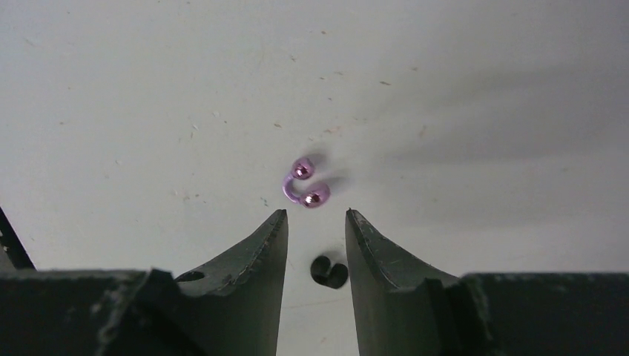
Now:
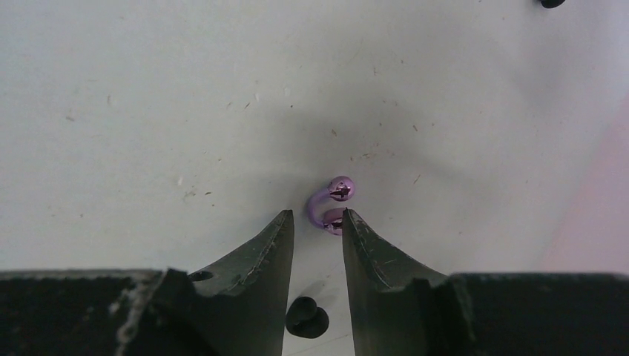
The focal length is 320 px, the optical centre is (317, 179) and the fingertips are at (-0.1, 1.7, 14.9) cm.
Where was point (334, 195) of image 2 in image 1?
[301, 174]
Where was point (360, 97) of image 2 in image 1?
[290, 87]
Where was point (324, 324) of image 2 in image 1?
[344, 277]
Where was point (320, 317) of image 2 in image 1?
[340, 271]
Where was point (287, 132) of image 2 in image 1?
[233, 140]
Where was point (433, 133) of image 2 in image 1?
[418, 76]
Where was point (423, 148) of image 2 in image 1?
[411, 97]
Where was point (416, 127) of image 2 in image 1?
[386, 81]
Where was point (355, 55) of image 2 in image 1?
[263, 58]
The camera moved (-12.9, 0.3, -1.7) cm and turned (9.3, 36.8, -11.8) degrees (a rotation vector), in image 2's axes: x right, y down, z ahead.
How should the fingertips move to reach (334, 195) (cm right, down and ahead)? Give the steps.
Same point in image 1: (301, 174)
Lens distortion: small
Without the rotation = (301, 174) rotated by (-9.3, -36.8, 11.8) degrees = (47, 204)
Parallax in x = 47 - 334 = -287 px
Pixels from centre = 47 - 317 = -270 px
Depth = (focal length * move right - pixels from centre * move ahead) / parallax = (320 * (-12.9) - (-270) * (-1.7)) / (-287) = (-4128 - 459) / (-287) = -4587 / (-287) = 16.0 cm
Right of the camera = (x - centre x) * depth / focal length = (334 - 317) * 16.0 / 320 = 0.8 cm
Down from the camera = (y - centre y) * depth / focal length = (195 - 179) * 16.0 / 320 = 0.8 cm
Offset = (right, down, depth) - fingertips = (0.8, 0.8, 16.0) - (-0.1, 1.7, 14.9) = (0.9, -0.9, 1.1) cm
If I closed now, would that point be between the fingertips? maybe
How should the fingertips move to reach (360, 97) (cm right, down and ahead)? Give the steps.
Same point in image 1: (290, 87)
Lens distortion: small
Without the rotation = (290, 87) rotated by (-9.3, -36.8, 11.8) degrees = (64, 94)
Parallax in x = 64 - 360 = -296 px
Pixels from centre = 64 - 317 = -253 px
Depth = (focal length * move right - pixels from centre * move ahead) / parallax = (320 * (-12.9) - (-253) * (-1.7)) / (-296) = (-4128 - 430.1) / (-296) = -4558.1 / (-296) = 15.4 cm
Right of the camera = (x - centre x) * depth / focal length = (360 - 317) * 15.4 / 320 = 2.1 cm
Down from the camera = (y - centre y) * depth / focal length = (97 - 179) * 15.4 / 320 = -3.9 cm
Offset = (right, down, depth) - fingertips = (2.1, -3.9, 15.4) - (-0.1, 1.7, 14.9) = (2.2, -5.6, 0.5) cm
If I closed now, would that point be between the fingertips? no
